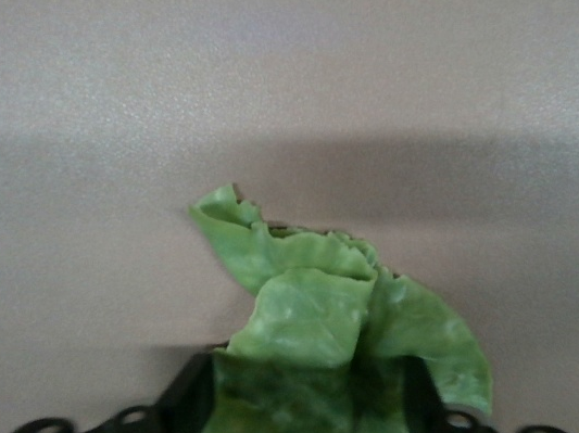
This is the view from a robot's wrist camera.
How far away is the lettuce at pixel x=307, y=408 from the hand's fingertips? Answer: 24 mm
